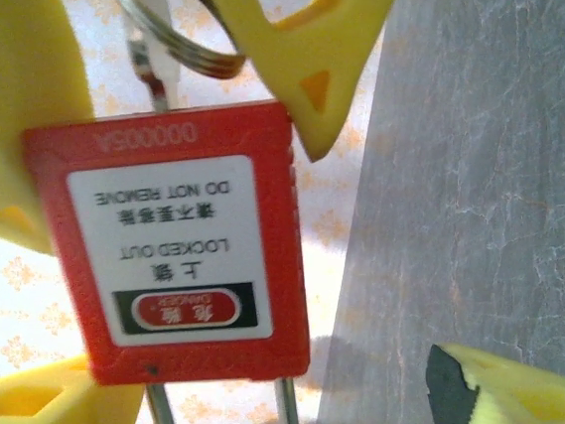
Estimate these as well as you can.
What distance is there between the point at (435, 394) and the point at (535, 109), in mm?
Approximately 203 mm.
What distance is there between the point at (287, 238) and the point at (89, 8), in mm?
Approximately 647 mm.
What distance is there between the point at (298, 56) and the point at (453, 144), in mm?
Approximately 304 mm.
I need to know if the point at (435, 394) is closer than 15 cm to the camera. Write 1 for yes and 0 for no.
1
